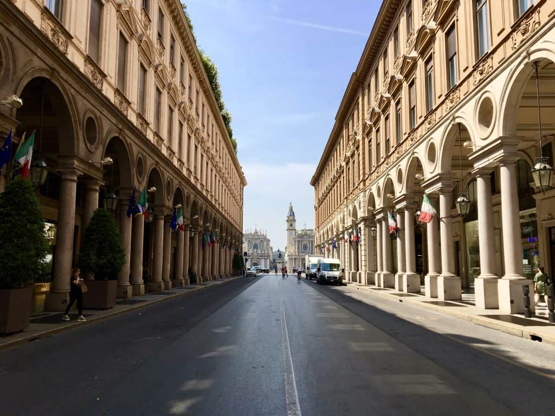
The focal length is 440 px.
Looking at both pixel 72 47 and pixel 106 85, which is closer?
pixel 72 47

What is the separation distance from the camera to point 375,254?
129 ft

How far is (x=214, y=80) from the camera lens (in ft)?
202

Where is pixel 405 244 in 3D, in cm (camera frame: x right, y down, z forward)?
(806, 231, 2783)

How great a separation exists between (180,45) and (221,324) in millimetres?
26307

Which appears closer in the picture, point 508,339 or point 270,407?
point 270,407

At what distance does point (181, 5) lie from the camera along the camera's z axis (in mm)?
31062

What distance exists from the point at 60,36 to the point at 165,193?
1379 centimetres

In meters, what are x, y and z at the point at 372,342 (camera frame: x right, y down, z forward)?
(2.20, 3.12, 10.21)

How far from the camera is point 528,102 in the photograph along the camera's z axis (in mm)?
17594

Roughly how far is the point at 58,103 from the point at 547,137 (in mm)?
20935

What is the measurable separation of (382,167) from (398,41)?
8752mm

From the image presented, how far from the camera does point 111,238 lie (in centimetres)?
1681

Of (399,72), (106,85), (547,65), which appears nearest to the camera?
(547,65)

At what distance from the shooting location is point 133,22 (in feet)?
72.8

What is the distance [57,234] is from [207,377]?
36.7 feet

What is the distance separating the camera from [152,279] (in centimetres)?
2834

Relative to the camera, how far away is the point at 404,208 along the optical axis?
2702 centimetres

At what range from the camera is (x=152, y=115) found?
2581 cm

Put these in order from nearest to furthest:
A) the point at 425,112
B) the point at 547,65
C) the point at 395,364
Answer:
the point at 395,364 < the point at 547,65 < the point at 425,112

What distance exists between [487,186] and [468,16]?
721 centimetres

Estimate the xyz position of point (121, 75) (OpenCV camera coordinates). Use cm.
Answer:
(-758, -647, 2144)

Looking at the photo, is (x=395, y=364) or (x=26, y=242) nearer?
(x=395, y=364)
